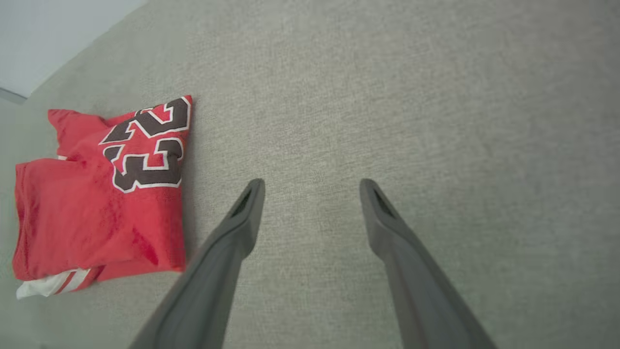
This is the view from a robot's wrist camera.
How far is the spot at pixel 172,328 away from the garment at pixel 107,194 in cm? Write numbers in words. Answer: twenty centimetres
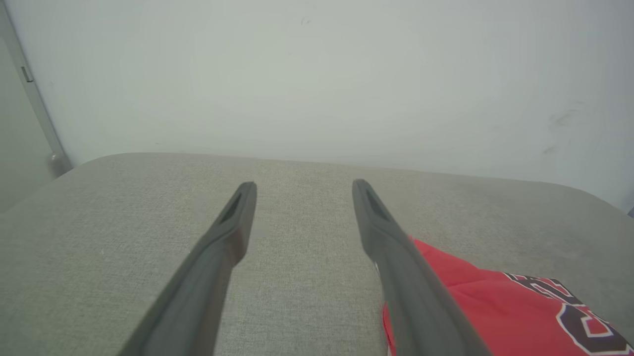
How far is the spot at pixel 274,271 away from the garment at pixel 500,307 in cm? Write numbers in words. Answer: twenty-two centimetres
